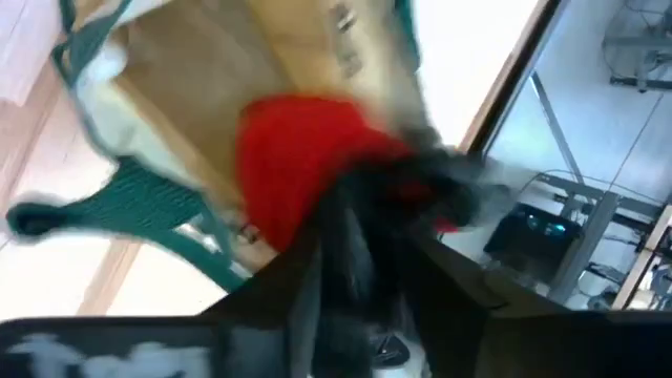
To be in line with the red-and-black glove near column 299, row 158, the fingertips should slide 0.02 metres to the left.
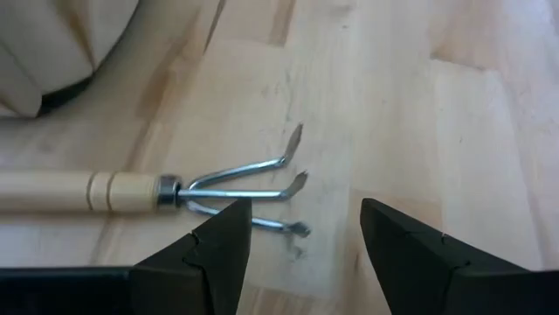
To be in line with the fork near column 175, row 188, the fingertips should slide 0.05 metres to the left.
